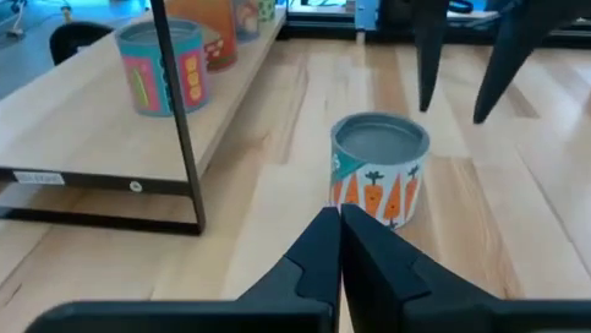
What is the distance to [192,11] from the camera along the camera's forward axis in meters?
0.332

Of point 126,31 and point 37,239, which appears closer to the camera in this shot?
point 37,239

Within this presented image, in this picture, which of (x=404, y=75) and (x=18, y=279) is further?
(x=404, y=75)

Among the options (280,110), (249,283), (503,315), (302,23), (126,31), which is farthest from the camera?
(302,23)

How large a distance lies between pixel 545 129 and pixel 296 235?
0.273 meters

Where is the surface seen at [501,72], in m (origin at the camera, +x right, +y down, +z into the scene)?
(0.117, -0.053, 0.221)

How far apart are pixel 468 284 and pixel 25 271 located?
0.266 meters

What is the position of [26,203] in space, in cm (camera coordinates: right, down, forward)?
(-19.7, 2.7, 29.2)

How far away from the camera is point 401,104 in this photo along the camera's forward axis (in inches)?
16.27

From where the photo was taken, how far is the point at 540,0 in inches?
7.93

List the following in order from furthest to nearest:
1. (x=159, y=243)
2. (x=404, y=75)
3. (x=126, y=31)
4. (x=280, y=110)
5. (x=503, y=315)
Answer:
(x=404, y=75), (x=280, y=110), (x=126, y=31), (x=159, y=243), (x=503, y=315)

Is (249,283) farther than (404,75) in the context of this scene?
No

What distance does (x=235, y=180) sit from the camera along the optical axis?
12.26 inches

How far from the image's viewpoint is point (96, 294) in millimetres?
230

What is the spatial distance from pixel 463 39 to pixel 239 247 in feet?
1.531

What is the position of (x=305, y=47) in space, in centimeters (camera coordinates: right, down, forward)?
(1.4, -16.8, 55.2)

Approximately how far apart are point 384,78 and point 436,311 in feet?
1.450

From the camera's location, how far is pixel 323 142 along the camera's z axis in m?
0.355

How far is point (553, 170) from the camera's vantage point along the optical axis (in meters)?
0.319

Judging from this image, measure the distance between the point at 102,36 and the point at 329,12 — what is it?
0.327m

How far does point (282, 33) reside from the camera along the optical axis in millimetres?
575

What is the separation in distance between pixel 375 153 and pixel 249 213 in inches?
3.89

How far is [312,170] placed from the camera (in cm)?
32.1
